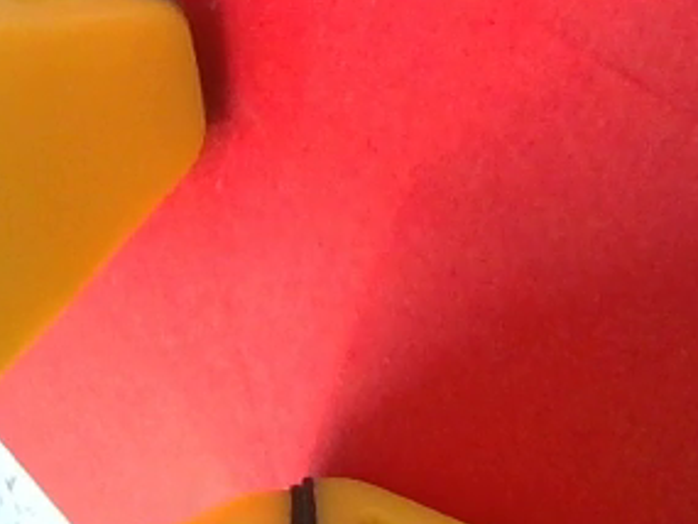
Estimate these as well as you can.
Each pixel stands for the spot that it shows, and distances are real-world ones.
Input: The spot at pixel x=162, y=512 is how far from the spot at pixel x=23, y=133?
Output: Measured point to point, the spot at pixel x=23, y=133 and the spot at pixel x=162, y=512 are 6.0cm apart.
Input: So how far away from us is the spot at pixel x=596, y=295 in this picture?
Output: The spot at pixel x=596, y=295 has a depth from the camera of 7.4cm.
Input: Of the spot at pixel x=23, y=133 and the spot at pixel x=162, y=512, which lies nearer to the camera?
Output: Between the spot at pixel x=23, y=133 and the spot at pixel x=162, y=512, the one that comes first in depth is the spot at pixel x=23, y=133.
Input: Estimate how far from the lens the spot at pixel x=322, y=160 is.
Output: The camera is separated from the spot at pixel x=322, y=160 by 8.5cm.
Input: In this photo, does the spot at pixel x=566, y=503 lie less than 20cm from the point the shot was taken from?
Output: yes
